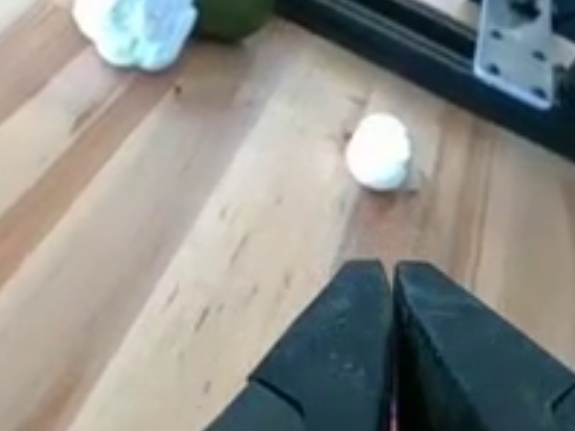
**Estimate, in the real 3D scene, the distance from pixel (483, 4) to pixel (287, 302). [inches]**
About 13.5 inches

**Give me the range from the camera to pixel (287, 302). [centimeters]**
About 36.5 centimeters

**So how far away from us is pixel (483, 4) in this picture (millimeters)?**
About 627 millimeters

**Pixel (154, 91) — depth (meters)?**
About 0.438 meters

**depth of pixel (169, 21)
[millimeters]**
About 432 millimeters

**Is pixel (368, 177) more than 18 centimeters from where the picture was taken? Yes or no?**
Yes

